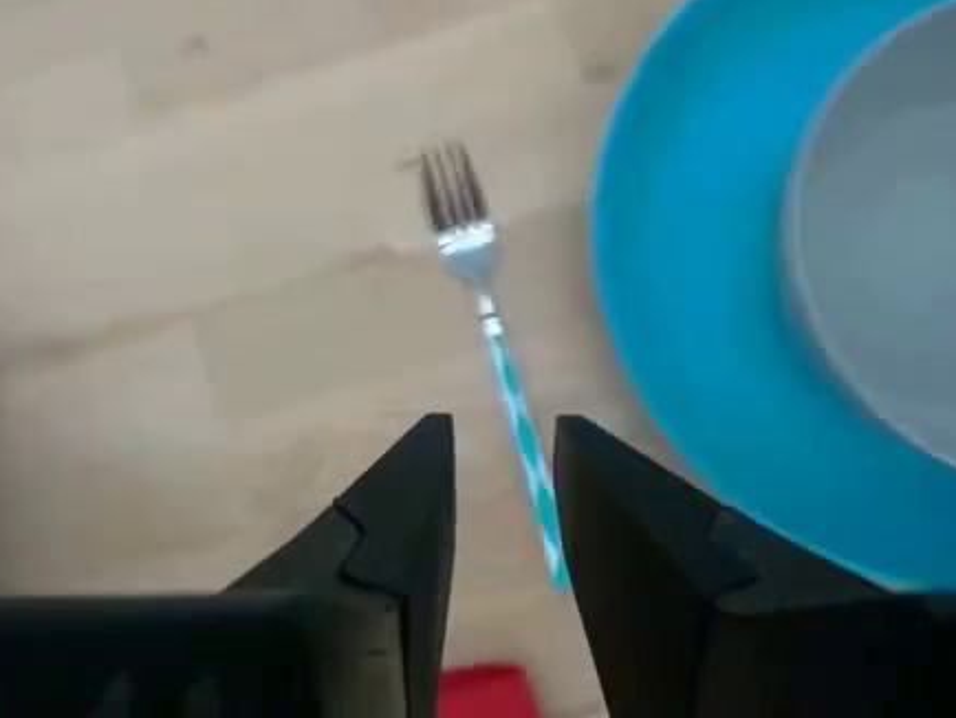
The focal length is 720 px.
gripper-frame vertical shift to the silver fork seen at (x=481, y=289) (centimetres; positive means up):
-3
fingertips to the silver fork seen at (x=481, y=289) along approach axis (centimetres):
18
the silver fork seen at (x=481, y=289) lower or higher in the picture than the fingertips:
higher
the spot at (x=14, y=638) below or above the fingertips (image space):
below
